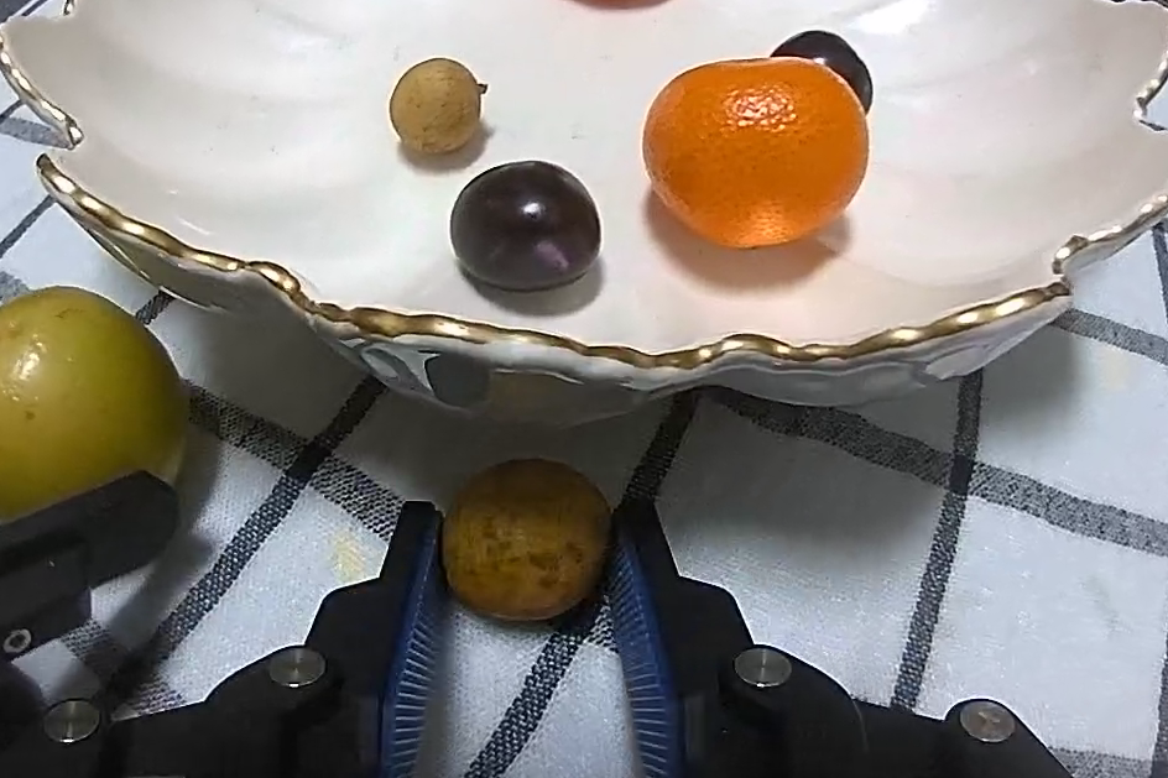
How wide must the gripper open to fit around the small brown fruit (centimeters)? Leave out the unit. 2.6
In this picture, how far from the camera is the small brown fruit (centimeters)? Leave out the unit. 10.9
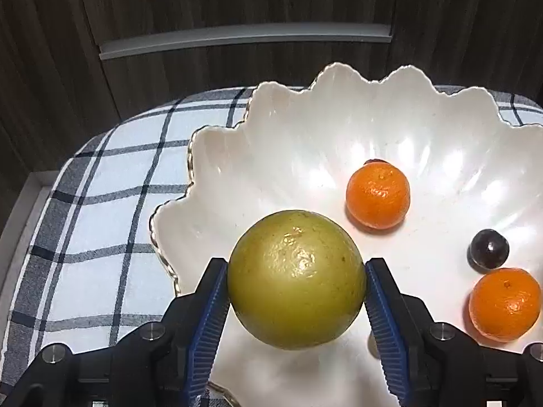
How wide must the gripper open to fit around the green fruit (centimeters)? Leave out the unit. 4.4
In this picture, how far from the camera is the scalloped bowl (centimeters)? Leave out the unit. 26.7
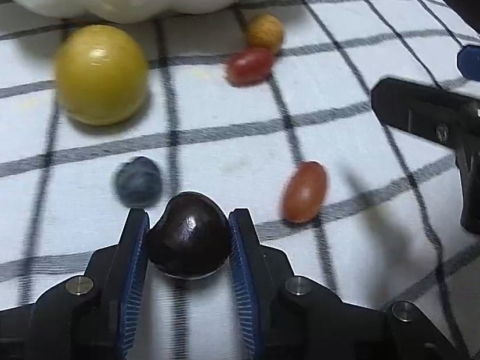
How wide must the gripper open to fit around the small tan fruit at [265, 31] (centimeters)? Leave out the unit. 2.3
In this picture, how far from the camera is the blurred red grape (centimeters)? Leave out the unit. 14.1
